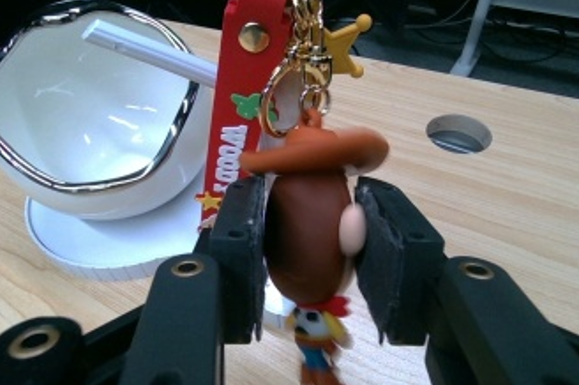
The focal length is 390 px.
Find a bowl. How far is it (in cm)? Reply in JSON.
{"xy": [96, 120], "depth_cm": 27.8}
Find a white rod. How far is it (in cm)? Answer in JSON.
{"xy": [106, 34], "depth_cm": 10.5}
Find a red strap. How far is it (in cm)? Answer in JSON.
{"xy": [244, 73], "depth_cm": 10.4}
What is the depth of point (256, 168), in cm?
9.9
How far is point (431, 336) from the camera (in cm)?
7.5
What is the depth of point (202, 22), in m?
1.54
